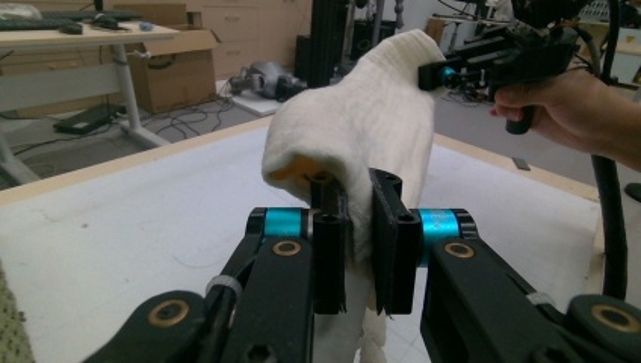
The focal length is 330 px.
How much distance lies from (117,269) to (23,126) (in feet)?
7.869

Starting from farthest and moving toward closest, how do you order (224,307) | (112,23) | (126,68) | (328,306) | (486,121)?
(486,121), (126,68), (112,23), (328,306), (224,307)

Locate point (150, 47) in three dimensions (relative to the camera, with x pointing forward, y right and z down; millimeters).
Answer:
(2080, -1088, -855)

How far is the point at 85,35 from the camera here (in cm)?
125.8

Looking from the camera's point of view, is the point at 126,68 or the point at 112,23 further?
the point at 126,68

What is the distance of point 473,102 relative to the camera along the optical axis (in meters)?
3.421

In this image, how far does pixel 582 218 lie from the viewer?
43.2 cm

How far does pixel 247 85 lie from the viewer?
2.782 meters

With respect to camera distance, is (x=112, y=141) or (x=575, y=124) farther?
(x=112, y=141)

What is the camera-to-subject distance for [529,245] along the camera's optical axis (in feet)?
1.222

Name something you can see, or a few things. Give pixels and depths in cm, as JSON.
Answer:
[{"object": "desk", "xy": [77, 40], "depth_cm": 122.1}]

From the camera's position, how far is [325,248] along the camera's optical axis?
0.079m

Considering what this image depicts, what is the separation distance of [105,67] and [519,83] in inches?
77.93

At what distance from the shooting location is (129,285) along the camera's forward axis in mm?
282

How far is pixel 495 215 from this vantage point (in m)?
0.420

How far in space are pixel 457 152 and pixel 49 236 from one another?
58.3 centimetres

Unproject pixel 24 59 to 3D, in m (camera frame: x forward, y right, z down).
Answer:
(1.796, -1.629, -0.671)

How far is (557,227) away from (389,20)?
393.5 cm
